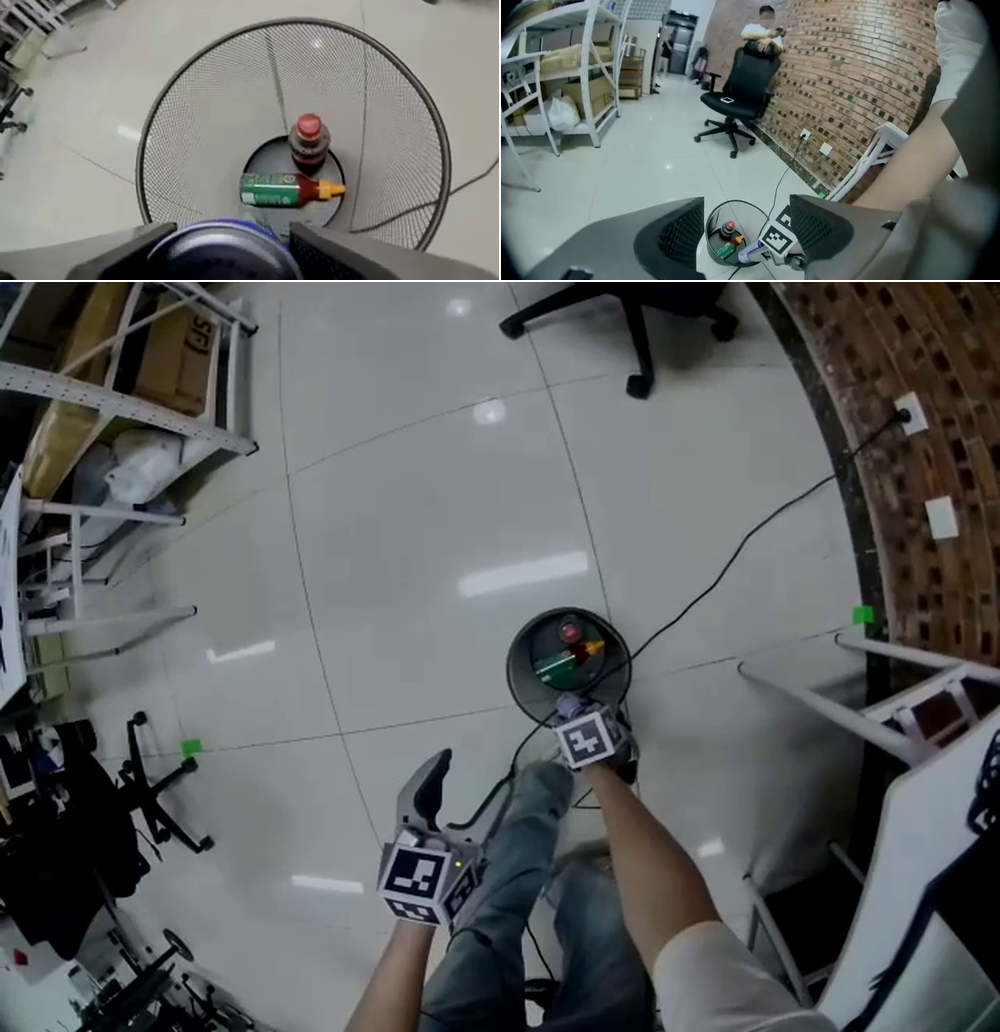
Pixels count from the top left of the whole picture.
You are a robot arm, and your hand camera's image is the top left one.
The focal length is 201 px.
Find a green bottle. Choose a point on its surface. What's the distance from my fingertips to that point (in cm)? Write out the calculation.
Where the fingertips would meet: at (222, 215), depth: about 10.7 cm
Green bottle: at (279, 191), depth: about 32.3 cm
Ahead = object depth - fingertip depth = 32.3 - 10.7 = 21.6 cm
Right of the fingertips: about 8.2 cm
Down from the fingertips: about 6.5 cm
Distance = sqrt(ahead^2 + right^2 + down^2) = sqrt(21.6^2 + 8.2^2 + 6.5^2) = 24.0 cm
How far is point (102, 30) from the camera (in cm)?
100.9
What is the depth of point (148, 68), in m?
0.677
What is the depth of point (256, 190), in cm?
33.1
